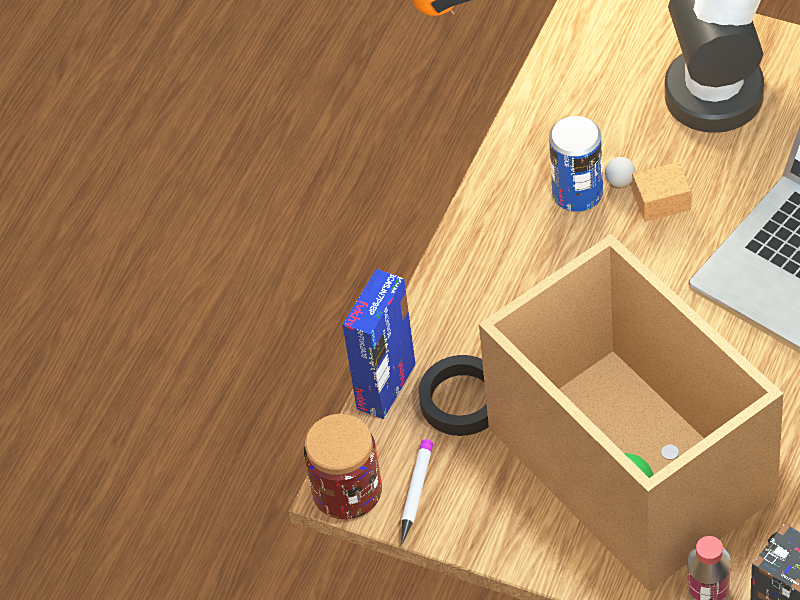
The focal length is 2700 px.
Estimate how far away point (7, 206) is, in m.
4.593
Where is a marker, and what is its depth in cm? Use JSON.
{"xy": [416, 487], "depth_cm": 324.7}
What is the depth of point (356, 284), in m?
4.435
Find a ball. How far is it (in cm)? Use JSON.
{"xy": [619, 171], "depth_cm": 348.1}
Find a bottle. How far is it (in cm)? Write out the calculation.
Location: (709, 570)
Endpoints: (688, 568), (730, 568)
Size in the image = 730 - 688 = 42 px
Real size ~ 4.8 cm
Depth = focal length * real size / size in the image = 2700 * 4.8 / 42 = 308.6 cm
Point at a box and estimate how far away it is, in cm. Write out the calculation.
Location: (661, 191)
Endpoints: (635, 198), (688, 184)
Size in the image = sqrt((688 - 635)**2 + (198 - 184)**2) = 55 px
Real size ~ 7.0 cm
Depth = focal length * real size / size in the image = 2700 * 7.0 / 55 = 343.6 cm
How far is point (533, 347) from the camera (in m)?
3.221
